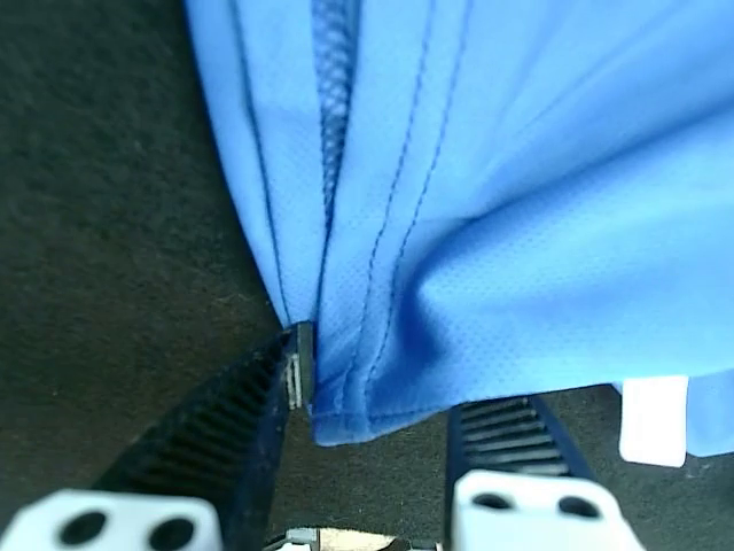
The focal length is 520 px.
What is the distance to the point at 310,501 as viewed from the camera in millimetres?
183

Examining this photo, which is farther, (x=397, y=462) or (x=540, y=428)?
(x=397, y=462)

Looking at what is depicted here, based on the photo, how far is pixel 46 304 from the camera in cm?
13.8

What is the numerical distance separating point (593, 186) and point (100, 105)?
10.7 cm

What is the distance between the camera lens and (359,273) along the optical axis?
0.405 feet

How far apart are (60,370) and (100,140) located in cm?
7.3

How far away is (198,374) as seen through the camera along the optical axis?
0.152 metres

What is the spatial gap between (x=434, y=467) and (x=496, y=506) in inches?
4.10

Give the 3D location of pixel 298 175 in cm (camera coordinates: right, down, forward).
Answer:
(-1.2, -2.0, 11.3)

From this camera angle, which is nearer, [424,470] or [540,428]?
[540,428]

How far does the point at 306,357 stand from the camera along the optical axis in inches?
4.98

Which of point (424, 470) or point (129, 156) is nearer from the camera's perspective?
point (129, 156)

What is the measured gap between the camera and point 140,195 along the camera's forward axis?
0.122m

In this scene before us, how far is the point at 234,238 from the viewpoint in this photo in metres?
0.128

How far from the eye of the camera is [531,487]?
0.078 meters

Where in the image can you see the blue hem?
[345,419]

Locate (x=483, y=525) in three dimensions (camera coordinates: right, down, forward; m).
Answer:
(0.018, 0.036, 0.073)
